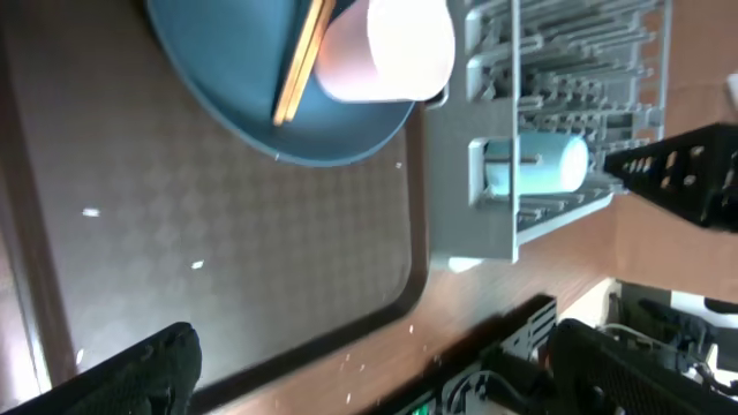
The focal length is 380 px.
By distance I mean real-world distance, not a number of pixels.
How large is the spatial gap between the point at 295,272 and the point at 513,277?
36.0 centimetres

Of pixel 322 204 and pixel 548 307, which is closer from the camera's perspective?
pixel 322 204

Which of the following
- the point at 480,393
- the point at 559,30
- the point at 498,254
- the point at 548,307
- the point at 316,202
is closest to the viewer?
the point at 316,202

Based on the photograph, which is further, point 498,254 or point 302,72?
point 498,254

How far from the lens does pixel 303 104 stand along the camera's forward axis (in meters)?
0.282

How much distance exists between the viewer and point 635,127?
0.639 m

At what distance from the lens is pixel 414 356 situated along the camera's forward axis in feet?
1.334

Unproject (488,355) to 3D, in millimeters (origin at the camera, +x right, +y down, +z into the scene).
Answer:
(141, 179, 453)

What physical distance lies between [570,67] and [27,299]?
0.607 metres

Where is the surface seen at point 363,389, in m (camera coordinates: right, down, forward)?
(-0.008, 0.174, 0.359)

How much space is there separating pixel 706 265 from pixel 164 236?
95.3 cm

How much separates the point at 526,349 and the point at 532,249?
14.6 cm

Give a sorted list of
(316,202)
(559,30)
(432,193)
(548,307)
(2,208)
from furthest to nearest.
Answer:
(548,307) > (559,30) > (432,193) > (316,202) > (2,208)

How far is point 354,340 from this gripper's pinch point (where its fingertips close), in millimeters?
249

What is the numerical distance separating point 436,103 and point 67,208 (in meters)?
0.289

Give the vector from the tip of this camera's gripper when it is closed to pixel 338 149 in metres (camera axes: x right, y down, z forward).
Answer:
(-0.023, -0.075, 0.170)

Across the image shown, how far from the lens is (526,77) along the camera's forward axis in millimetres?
477

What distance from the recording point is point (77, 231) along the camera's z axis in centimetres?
20.2

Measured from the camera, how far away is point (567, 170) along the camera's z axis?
1.196ft

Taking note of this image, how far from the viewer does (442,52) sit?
0.254 meters

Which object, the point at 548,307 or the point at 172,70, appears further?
the point at 548,307

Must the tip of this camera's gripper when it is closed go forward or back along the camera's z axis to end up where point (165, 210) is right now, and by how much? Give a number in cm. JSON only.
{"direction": "forward", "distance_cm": 13.4}

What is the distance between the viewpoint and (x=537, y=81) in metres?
0.491

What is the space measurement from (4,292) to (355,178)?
0.754 ft

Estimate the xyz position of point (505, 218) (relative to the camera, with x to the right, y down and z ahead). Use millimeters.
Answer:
(116, 9, 325)

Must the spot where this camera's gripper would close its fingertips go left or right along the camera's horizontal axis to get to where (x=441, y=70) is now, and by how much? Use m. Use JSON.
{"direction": "right", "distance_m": 0.048}

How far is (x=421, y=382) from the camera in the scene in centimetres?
41.3
